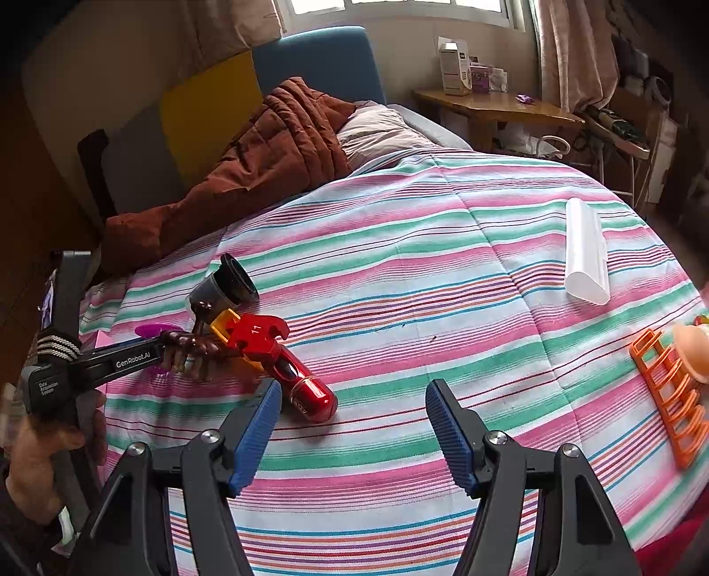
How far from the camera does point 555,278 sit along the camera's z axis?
0.205 m

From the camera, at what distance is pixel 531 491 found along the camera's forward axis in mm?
113

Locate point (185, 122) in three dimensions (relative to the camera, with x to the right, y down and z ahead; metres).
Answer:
(-0.559, -0.626, 0.621)

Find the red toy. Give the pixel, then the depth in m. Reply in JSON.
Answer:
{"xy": [284, 363], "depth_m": 0.187}

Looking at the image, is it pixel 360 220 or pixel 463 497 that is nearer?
pixel 463 497

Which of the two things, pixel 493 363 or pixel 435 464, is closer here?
pixel 435 464

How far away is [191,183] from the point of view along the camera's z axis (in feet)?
2.510

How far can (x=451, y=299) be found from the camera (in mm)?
221

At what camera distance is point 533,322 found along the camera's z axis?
18.6cm

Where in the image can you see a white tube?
[585, 253]

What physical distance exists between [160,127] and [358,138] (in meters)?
0.759

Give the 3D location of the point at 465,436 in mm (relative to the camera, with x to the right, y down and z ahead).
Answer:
(36, 41, 76)

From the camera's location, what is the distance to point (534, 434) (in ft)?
0.446

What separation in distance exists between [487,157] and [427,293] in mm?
322

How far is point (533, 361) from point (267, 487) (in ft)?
0.688

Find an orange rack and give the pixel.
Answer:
(669, 395)

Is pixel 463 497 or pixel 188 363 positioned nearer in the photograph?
pixel 463 497

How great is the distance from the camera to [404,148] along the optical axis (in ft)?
1.351

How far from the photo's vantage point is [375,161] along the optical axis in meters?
0.399

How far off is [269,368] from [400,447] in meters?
0.107
